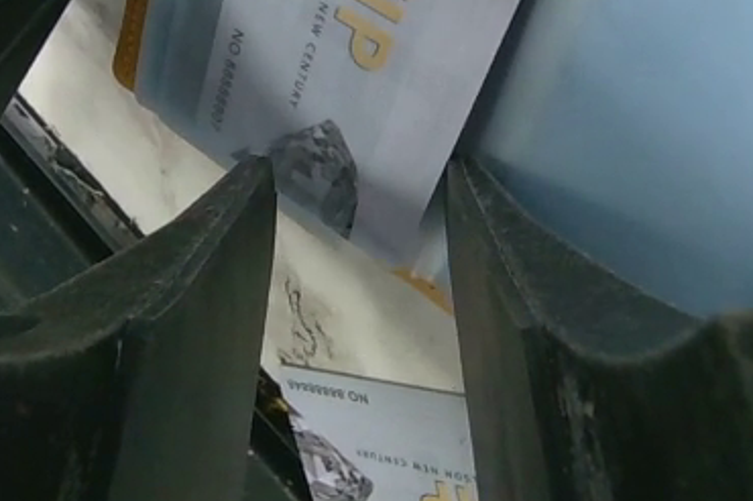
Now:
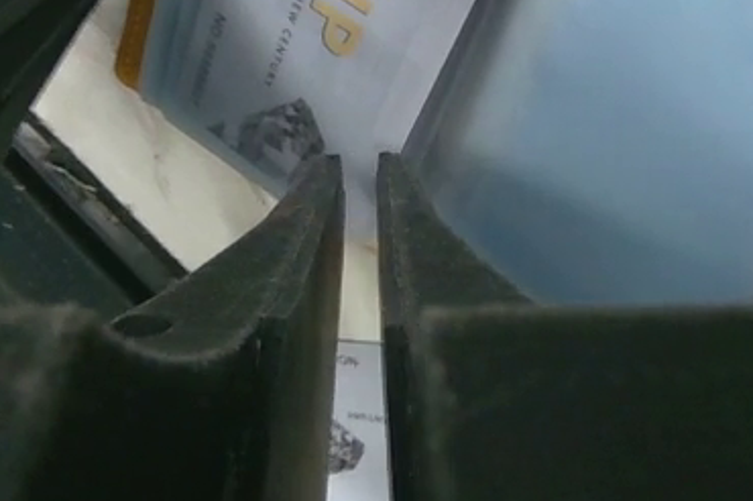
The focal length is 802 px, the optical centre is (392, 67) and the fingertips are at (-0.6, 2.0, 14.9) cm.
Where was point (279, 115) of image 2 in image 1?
[307, 137]
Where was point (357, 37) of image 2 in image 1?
[387, 49]
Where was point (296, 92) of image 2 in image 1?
[323, 112]
